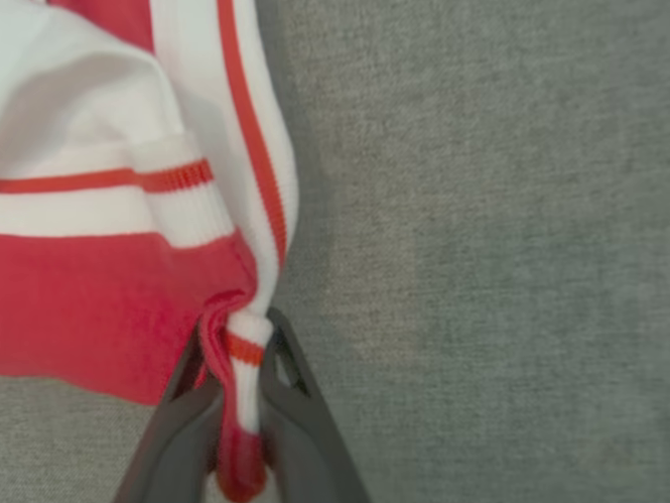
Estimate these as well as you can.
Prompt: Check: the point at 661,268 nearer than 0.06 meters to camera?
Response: no

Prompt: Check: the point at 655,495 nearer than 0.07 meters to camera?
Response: no

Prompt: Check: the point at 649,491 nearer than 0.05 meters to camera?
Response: no

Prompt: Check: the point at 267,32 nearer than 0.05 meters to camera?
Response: no

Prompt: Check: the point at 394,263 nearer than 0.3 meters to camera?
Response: yes

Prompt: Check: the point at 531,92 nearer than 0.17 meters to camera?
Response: yes

